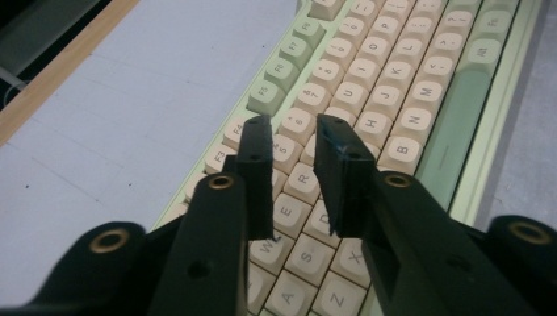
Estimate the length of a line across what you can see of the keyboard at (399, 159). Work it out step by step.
True size ≈ 13.5 cm
Endpoints: (262, 69), (476, 209)
Size in pixels = √((476 - 262)² + (209 - 69)²) = 256 px
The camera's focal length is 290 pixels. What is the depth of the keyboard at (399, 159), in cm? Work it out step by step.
Distance from the camera = focal length · true size / size in pixels = 290 · 13.5 / 256 = 15.3 cm
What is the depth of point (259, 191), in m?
0.083
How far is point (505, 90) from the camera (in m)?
0.150
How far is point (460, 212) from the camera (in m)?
0.128
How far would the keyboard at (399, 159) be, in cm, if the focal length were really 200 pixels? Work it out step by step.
Distance from the camera = focal length · true size / size in pixels = 200 · 13.5 / 256 = 10.5 cm
